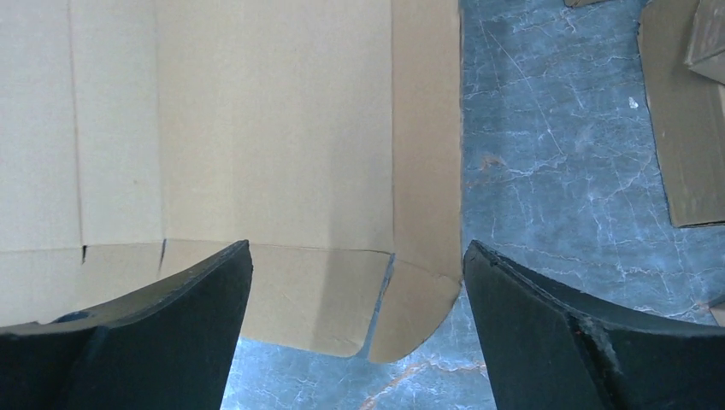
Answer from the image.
(1) Is the gripper located left or right of the cardboard @ <217, 123> in the camera view?
Solution: right
(2) From the box @ <705, 49>, is the gripper toward the right or left edge of the image?
Solution: left
(3) Considering only the image's vertical axis, to reach the box @ <705, 49>, which way does the cardboard @ <217, 123> need to move?
Solution: up
